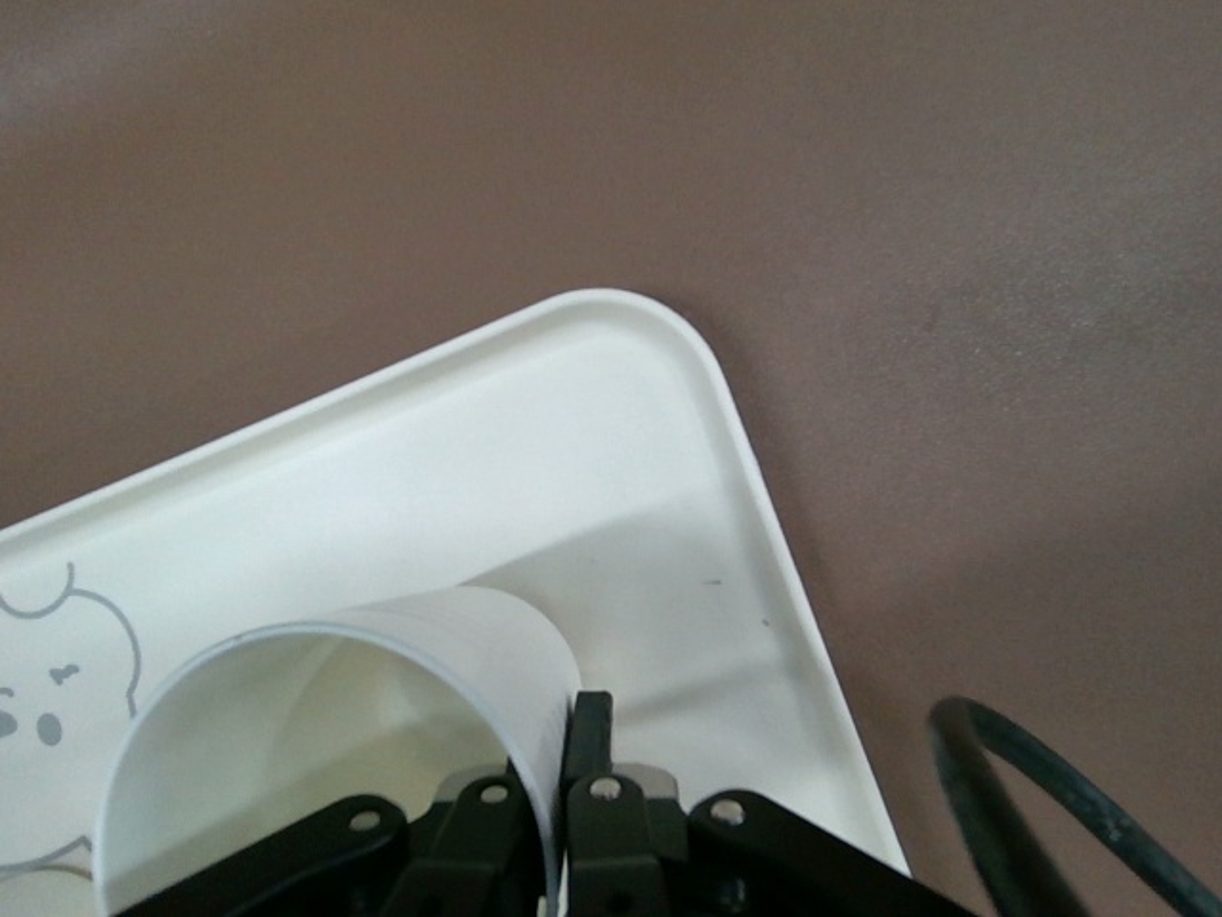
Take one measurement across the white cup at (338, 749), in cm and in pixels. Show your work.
Physical size ~ 7.4 cm
Opposite edges: (121, 749), (560, 750)
Size in pixels = sqrt((560 - 121)**2 + (750 - 749)**2) = 439 px
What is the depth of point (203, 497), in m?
0.21
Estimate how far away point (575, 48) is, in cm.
20.0
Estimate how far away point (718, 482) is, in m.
0.19
